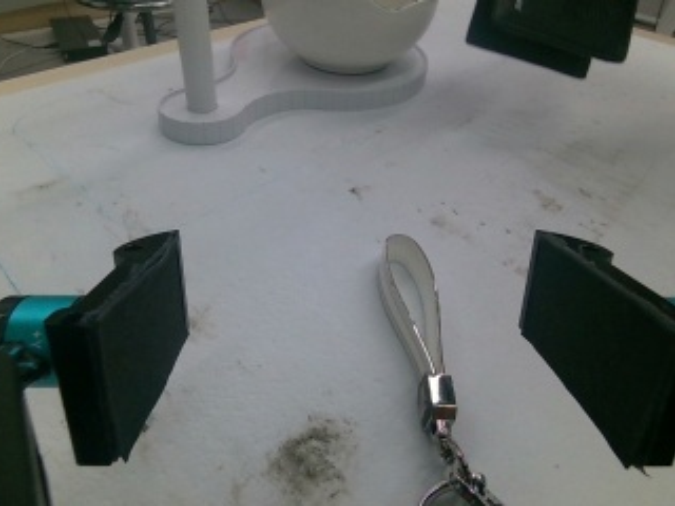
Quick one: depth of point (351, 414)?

It's about 0.171 metres away.

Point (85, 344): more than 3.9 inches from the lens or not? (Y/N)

N

